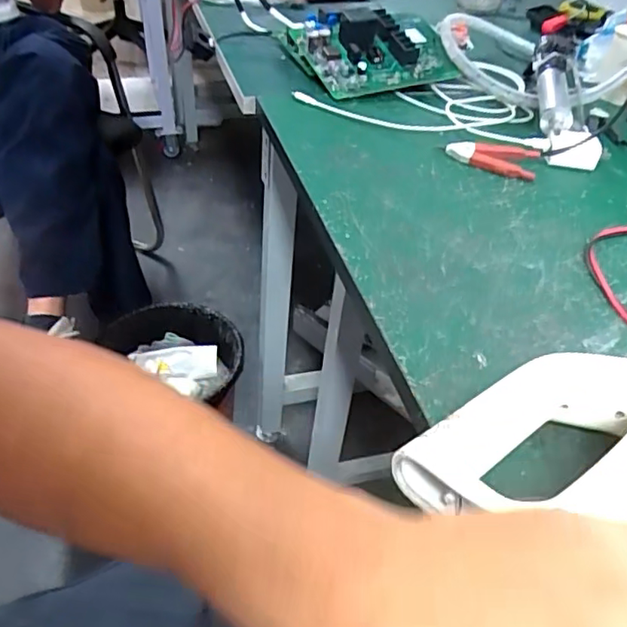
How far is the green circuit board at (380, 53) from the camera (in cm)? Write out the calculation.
Edge pixels: (296, 62), (439, 36)
Real size parallel to the image plane ≈ 18.5 cm
Apparent size = √((439 - 296)² + (62 - 36)²) = 145 px
Focal length ≈ 580 px
Distance from the camera = focal length × real size / apparent size = 580 × 18.5 / 145 = 74.0 cm
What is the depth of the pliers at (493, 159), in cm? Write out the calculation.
Edge pixels: (451, 143), (536, 158)
Real size parallel to the image plane ≈ 8.6 cm
Apparent size = √((536 - 451)² + (158 - 143)²) = 86 px
Distance from the camera = focal length × real size / apparent size = 580 × 8.6 / 86 = 58.0 cm
